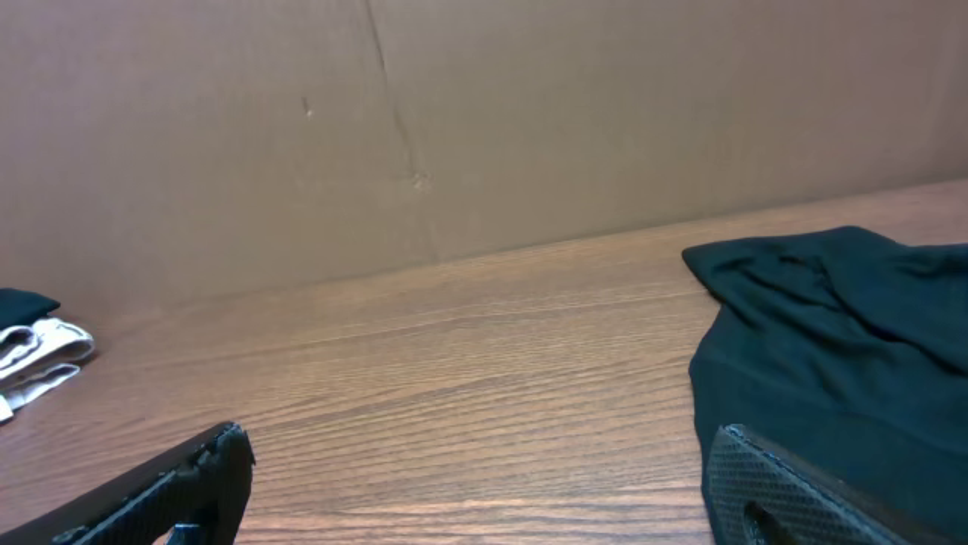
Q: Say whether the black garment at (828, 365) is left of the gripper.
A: no
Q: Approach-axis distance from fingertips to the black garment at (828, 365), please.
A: about 20.6 centimetres
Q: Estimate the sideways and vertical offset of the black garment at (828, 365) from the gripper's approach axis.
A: 23.7 centimetres right, then 12.6 centimetres down
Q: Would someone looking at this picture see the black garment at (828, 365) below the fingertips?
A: no
